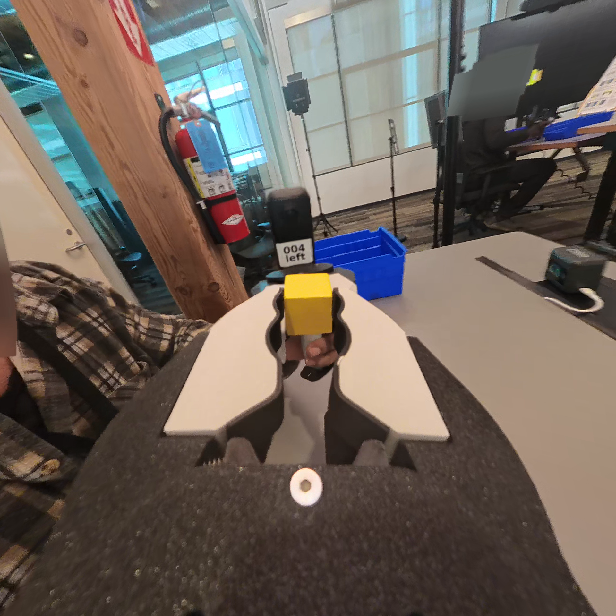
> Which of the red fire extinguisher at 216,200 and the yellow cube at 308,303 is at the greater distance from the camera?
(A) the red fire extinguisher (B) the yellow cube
(A) the red fire extinguisher
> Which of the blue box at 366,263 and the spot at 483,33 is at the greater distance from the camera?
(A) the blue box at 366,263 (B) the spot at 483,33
(B) the spot at 483,33
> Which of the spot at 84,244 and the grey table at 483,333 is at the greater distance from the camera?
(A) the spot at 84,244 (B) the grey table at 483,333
(A) the spot at 84,244
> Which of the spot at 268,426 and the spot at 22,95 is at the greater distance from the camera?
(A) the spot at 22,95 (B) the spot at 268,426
(A) the spot at 22,95
